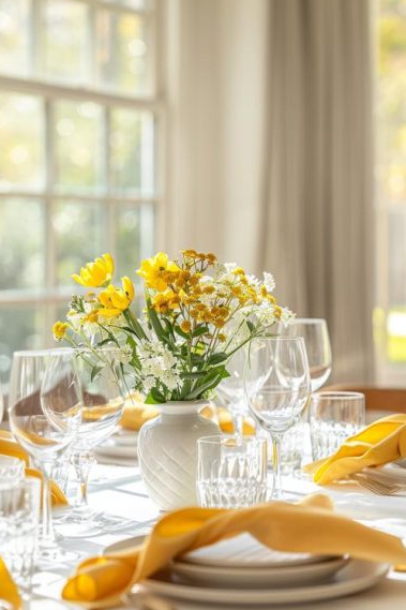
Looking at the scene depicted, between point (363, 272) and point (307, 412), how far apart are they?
220 cm

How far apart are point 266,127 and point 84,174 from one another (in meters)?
0.71

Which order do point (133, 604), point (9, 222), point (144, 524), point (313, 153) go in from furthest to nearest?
point (313, 153), point (9, 222), point (144, 524), point (133, 604)

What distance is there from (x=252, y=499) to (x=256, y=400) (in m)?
0.21

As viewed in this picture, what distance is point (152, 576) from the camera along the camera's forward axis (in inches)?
47.5

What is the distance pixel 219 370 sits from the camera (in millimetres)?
1635

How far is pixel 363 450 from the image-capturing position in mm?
1818

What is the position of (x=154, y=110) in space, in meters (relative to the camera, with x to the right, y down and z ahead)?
(-0.17, -0.67, 4.20)

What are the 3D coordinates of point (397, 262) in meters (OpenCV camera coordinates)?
(0.78, -0.17, 4.81)

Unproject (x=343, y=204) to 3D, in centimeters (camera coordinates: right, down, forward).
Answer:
(51, -36, 436)

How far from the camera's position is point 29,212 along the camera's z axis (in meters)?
3.69

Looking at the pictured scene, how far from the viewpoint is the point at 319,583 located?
1201 mm

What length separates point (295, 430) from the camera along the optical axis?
201 cm

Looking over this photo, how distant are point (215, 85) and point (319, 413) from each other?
2.63 m

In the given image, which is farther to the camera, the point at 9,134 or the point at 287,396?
the point at 9,134

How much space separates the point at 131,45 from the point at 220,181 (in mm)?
581

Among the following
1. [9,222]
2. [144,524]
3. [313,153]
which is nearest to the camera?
[144,524]

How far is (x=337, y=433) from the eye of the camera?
1.94 meters

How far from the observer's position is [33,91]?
3686 mm

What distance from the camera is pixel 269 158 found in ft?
13.9

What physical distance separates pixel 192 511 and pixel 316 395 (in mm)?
686

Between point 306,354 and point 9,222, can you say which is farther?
point 9,222

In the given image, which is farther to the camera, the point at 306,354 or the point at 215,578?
the point at 306,354
